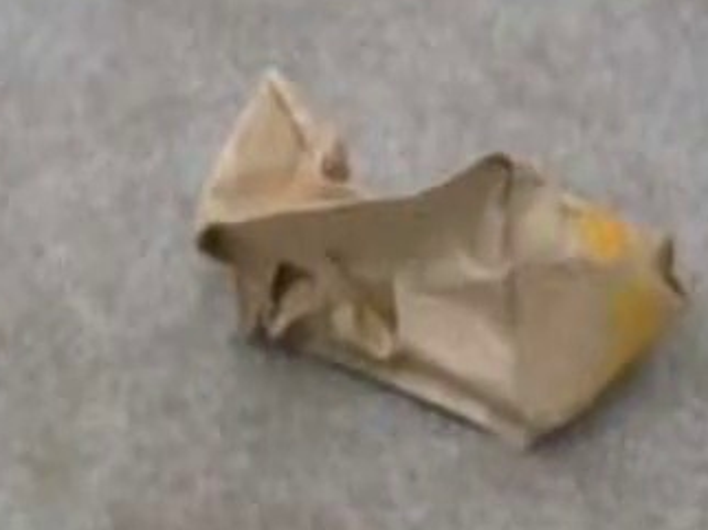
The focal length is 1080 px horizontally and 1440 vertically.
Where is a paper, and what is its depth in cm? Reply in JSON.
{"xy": [436, 273], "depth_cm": 43.2}
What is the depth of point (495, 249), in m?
0.42
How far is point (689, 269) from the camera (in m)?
0.45
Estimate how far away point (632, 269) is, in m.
0.41
